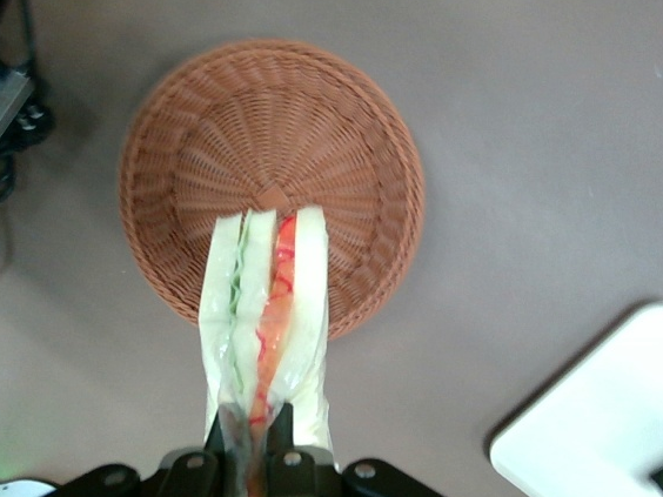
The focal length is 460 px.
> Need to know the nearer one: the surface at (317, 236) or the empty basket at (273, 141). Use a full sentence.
Between the empty basket at (273, 141) and the surface at (317, 236), the nearer to the camera turns out to be the surface at (317, 236).
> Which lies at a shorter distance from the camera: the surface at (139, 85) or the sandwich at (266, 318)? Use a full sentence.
Comparing how far the surface at (139, 85) and the sandwich at (266, 318) are from the camera, the nearer is the sandwich at (266, 318).
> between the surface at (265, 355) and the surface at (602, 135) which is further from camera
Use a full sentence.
Of the surface at (265, 355) and the surface at (602, 135), the one sitting further away is the surface at (602, 135).
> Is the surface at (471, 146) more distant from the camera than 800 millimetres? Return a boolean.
false
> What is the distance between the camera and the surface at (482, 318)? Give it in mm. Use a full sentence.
In camera coordinates, the surface at (482, 318) has a depth of 501 millimetres.
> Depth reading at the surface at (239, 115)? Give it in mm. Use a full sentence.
From the lens, the surface at (239, 115) is about 449 millimetres away.
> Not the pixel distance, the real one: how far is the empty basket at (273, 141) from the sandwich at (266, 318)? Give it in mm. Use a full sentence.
A straight line from the empty basket at (273, 141) to the sandwich at (266, 318) would be 332 millimetres long.
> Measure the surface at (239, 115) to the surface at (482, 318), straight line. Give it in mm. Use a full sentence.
A straight line from the surface at (239, 115) to the surface at (482, 318) would be 334 millimetres long.
